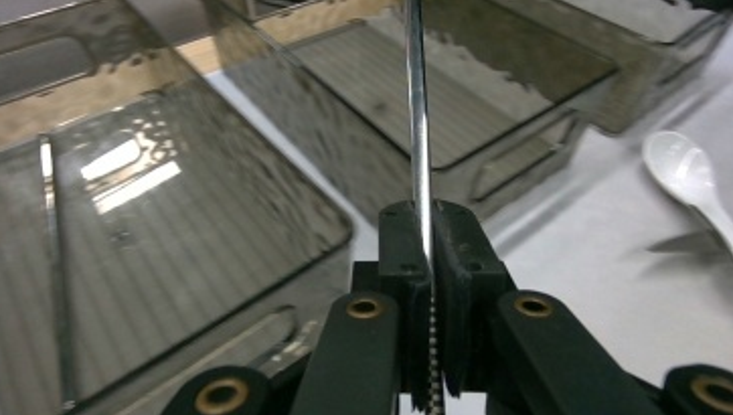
Which has more distance from the camera: the spot at <383, 88> or the spot at <523, 23>? Tell me briefly.
Answer:
The spot at <383, 88> lies farther out.
Which has more distance from the camera: the spot at <298, 256> or the spot at <414, 215>? Tell me briefly.
Answer:
The spot at <298, 256> lies farther out.
Which has more distance from the camera: the spot at <29, 351> or the spot at <703, 193>? Tell me briefly.
Answer:
The spot at <703, 193> lies farther out.
quick q: the spot at <509, 314> under 50 millimeters from the cam? (yes/no)
Answer:
No.
The spot at <414, 215> and the spot at <298, 256>: distance? Tell me briefly.
Answer:
Looks like 151 millimeters.
Give me the direct distance from the spot at <509, 314> to the spot at <523, 23>. Tell me briefly.
Answer:
Approximately 272 millimeters.
